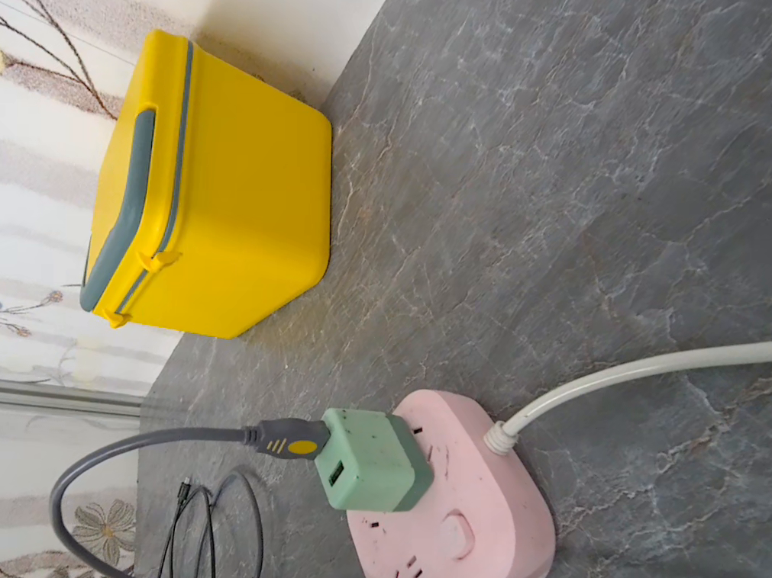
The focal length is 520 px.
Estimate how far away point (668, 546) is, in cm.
17.7
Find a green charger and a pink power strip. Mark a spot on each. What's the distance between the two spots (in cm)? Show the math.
Green charger: at (373, 467), depth ≈ 21.4 cm
Pink power strip: at (470, 546), depth ≈ 21.0 cm
Difference across the image ≈ 4.9 cm
Depth difference = 21.4 - 21.0 = 0.4 cm
Straight-line distance = √(difference across the image² + depth difference²) = √(4.9² + 0.4²) = 4.9 cm
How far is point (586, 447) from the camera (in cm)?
20.6
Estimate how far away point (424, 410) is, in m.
0.244
